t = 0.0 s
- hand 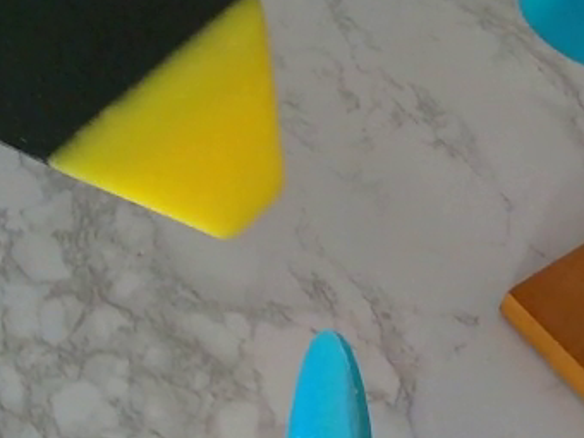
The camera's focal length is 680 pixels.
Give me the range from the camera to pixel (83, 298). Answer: 0.357 m
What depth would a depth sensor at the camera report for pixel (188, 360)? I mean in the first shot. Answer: 0.336 m
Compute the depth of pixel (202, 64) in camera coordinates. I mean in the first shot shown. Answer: 0.092 m
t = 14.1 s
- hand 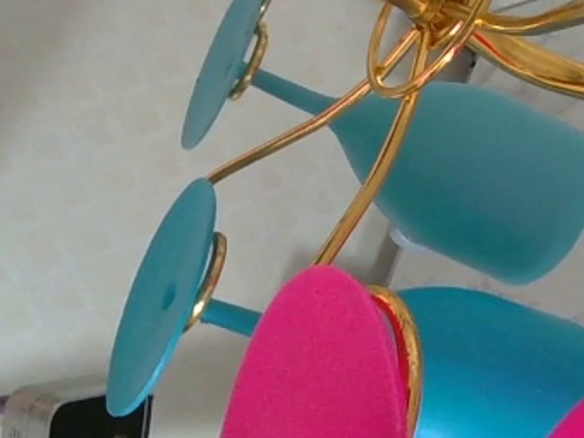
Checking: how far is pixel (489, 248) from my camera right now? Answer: 0.281 m
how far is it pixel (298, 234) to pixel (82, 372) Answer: 0.277 m
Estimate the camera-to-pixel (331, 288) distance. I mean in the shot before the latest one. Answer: 0.368 m
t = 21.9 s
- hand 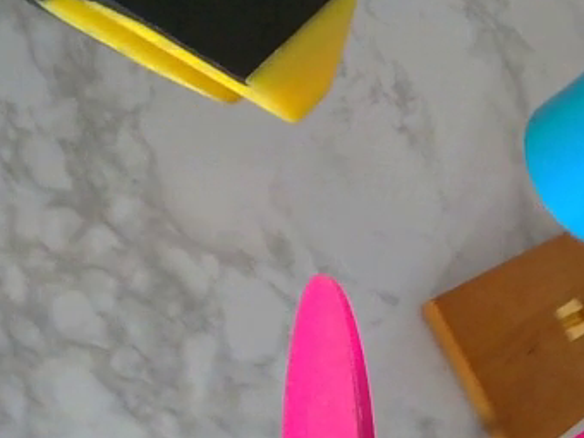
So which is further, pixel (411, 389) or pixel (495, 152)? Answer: pixel (495, 152)
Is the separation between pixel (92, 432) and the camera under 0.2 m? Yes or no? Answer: no
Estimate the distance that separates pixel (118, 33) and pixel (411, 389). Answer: 0.313 m
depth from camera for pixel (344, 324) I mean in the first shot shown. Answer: 0.353 m
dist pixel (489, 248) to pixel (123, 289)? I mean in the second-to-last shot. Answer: 0.524 m
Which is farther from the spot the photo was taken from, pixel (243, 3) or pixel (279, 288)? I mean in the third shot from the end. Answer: pixel (279, 288)
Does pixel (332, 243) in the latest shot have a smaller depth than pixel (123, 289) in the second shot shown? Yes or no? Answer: yes
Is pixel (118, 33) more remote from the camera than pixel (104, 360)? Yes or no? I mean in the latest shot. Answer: no
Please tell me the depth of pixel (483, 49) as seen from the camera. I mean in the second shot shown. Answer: 0.179 m
